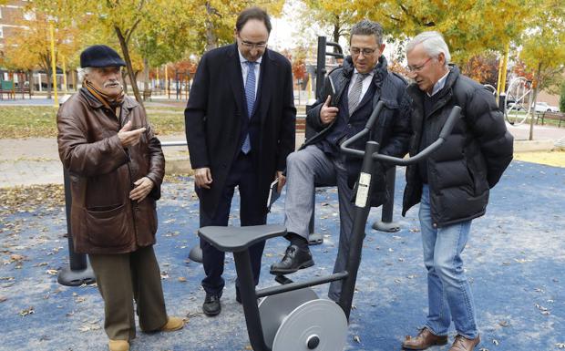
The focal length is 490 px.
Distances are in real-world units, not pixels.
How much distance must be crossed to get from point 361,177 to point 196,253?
2.63m

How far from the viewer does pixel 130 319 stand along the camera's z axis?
9.77 ft

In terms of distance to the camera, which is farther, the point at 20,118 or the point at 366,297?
the point at 20,118

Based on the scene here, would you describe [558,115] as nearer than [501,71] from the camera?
No

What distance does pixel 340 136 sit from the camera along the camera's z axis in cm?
293

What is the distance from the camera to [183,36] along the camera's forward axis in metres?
19.2

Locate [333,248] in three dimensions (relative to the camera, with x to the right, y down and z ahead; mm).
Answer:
(531, 752, 5016)

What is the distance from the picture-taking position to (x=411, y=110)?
9.45ft

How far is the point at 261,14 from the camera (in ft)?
9.45

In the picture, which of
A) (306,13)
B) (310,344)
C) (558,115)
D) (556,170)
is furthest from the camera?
(306,13)

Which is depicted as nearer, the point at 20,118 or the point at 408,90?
the point at 408,90

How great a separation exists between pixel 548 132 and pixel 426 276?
53.3ft

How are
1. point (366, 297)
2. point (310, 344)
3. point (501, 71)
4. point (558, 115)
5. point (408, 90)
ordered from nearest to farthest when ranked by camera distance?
point (310, 344), point (408, 90), point (366, 297), point (501, 71), point (558, 115)

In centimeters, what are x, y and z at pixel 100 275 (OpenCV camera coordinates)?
(-107, 59, 286)

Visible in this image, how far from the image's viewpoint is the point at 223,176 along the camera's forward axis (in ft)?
10.5

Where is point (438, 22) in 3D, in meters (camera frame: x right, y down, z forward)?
(3.07, -3.01, 9.56)

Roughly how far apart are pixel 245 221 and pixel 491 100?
1.76m

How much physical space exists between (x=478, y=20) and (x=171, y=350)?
8077 millimetres

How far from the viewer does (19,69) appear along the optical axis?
45094 mm

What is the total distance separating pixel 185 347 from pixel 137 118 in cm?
146

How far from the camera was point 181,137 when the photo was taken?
12906mm

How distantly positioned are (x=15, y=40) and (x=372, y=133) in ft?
131

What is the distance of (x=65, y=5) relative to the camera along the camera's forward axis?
1095 centimetres
